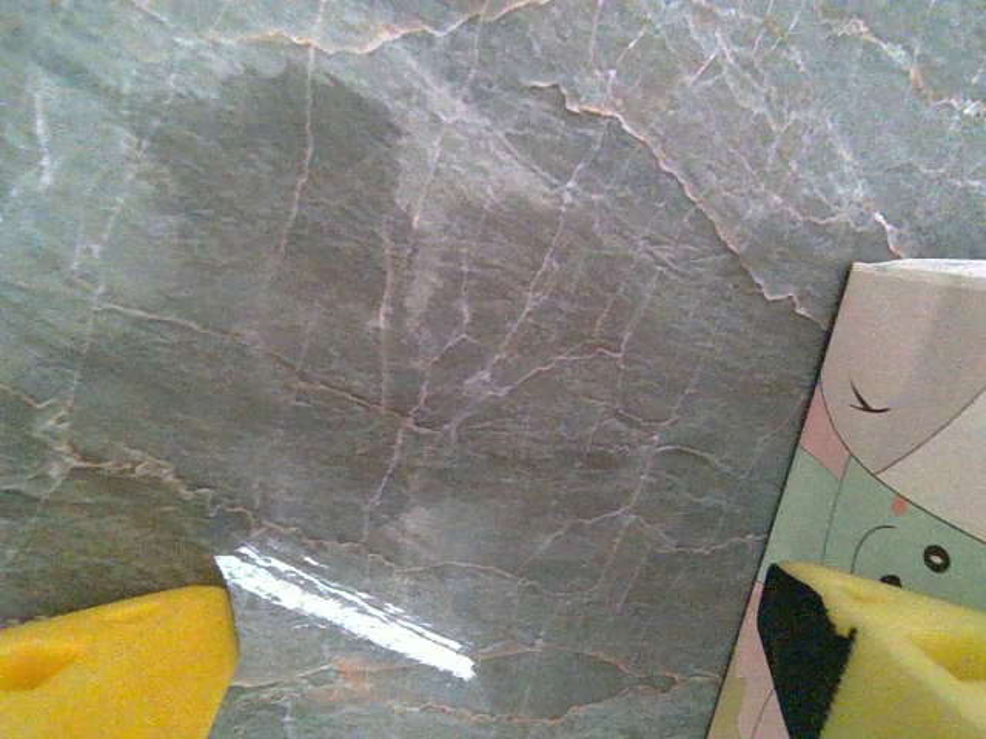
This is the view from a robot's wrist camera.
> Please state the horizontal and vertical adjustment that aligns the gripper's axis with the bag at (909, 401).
right 66 millimetres, up 26 millimetres
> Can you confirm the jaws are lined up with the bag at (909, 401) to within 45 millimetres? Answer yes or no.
no
